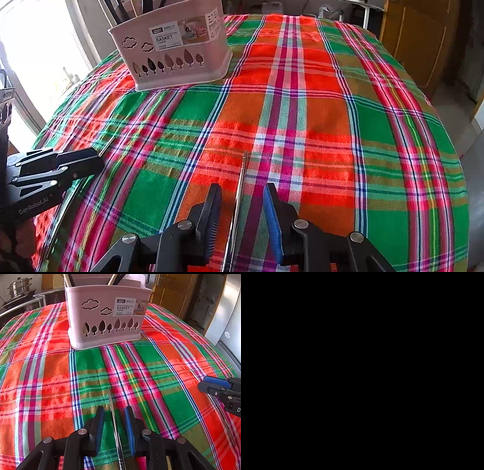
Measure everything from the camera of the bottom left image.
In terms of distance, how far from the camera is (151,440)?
0.065 meters

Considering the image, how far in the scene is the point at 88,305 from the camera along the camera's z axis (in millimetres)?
144

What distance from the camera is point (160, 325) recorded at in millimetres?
315

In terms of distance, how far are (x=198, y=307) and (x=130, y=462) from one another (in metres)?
3.892

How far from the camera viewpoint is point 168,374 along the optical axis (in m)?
0.179

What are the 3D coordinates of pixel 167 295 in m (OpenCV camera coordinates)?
(0.596, -0.979, 1.130)

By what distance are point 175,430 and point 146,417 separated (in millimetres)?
42

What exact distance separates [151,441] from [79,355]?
15.9 cm

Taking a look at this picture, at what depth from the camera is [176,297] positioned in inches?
47.71

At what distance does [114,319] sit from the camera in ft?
0.598

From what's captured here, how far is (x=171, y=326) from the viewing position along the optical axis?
1.090 feet

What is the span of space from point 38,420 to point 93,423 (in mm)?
75

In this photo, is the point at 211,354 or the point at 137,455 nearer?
the point at 137,455

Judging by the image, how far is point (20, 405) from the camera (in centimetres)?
10.3

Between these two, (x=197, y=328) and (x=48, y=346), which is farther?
(x=197, y=328)

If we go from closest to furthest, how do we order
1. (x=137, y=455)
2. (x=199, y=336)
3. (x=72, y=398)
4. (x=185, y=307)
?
(x=137, y=455) → (x=72, y=398) → (x=199, y=336) → (x=185, y=307)

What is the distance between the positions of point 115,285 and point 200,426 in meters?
0.245

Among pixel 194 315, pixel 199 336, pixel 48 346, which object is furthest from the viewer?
pixel 194 315

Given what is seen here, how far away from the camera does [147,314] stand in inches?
14.72

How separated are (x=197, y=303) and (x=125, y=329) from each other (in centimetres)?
362.3

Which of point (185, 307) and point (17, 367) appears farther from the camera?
point (185, 307)

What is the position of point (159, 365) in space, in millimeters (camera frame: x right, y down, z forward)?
(68, -11, 191)

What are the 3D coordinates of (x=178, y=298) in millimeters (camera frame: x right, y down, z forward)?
(818, -1046, 1226)
